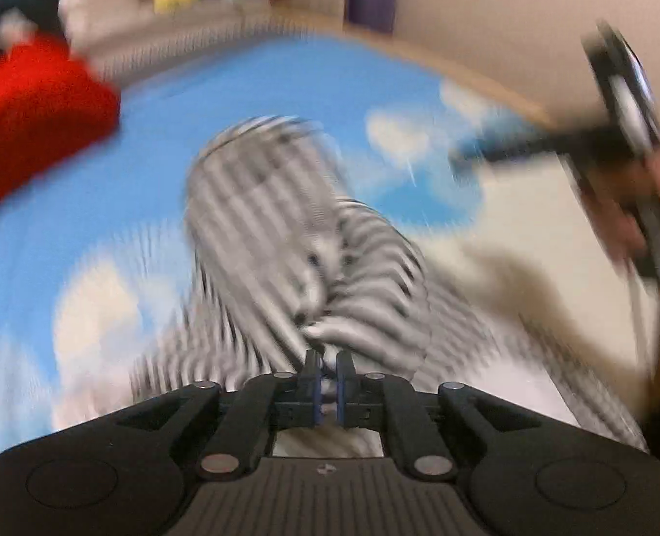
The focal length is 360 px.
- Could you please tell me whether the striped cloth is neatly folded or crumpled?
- The striped cloth is crumpled.
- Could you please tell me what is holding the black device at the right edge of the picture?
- A person's hand
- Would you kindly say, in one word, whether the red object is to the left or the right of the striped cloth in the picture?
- Left
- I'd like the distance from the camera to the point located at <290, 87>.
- Approximately 75.0 cm.
